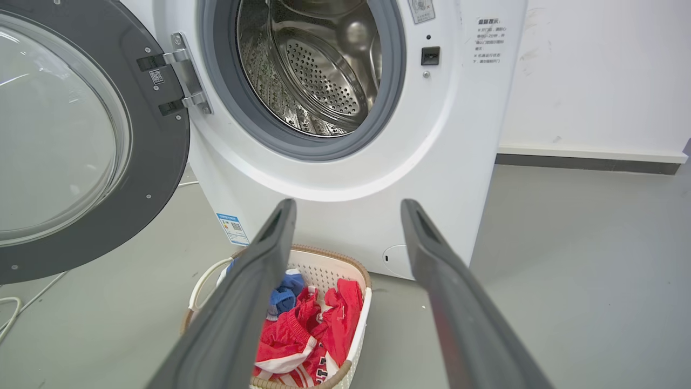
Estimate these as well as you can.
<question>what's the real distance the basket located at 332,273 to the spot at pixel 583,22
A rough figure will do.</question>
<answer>My estimate is 93 centimeters.</answer>
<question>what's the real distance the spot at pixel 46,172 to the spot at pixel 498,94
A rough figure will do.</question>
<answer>My estimate is 63 centimeters.</answer>
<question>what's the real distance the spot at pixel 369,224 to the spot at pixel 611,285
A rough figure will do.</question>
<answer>My estimate is 56 centimeters.</answer>
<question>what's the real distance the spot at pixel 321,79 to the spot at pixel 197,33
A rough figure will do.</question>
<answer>My estimate is 41 centimeters.</answer>
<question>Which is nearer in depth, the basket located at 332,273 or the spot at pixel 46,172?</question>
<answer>The spot at pixel 46,172 sits closer.</answer>
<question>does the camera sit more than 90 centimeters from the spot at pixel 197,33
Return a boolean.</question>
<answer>False</answer>
